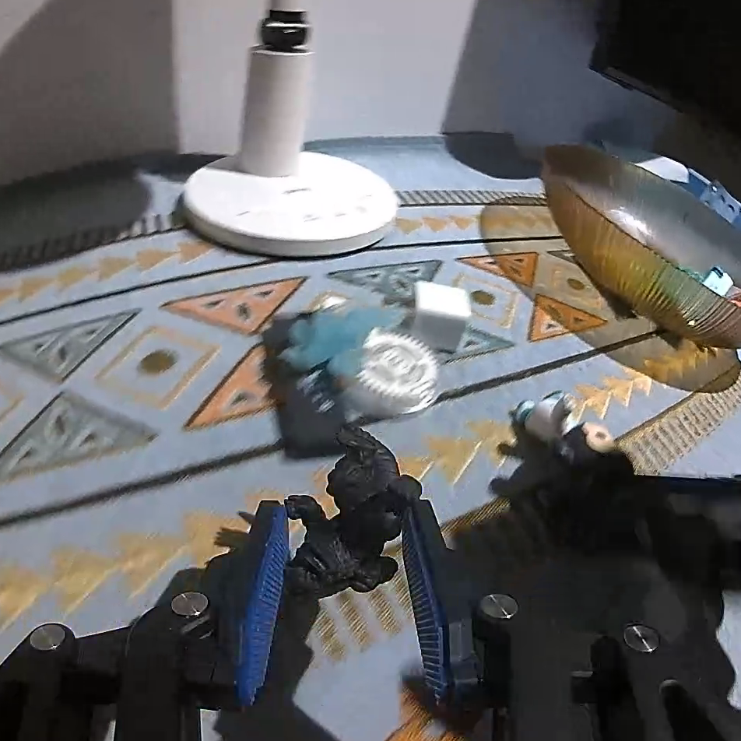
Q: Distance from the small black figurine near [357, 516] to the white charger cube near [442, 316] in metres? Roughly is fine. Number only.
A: 0.13
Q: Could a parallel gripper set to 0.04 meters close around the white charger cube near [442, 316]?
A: Yes
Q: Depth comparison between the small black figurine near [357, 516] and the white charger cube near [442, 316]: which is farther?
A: white charger cube
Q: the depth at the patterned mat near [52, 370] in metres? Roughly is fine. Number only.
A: 0.20
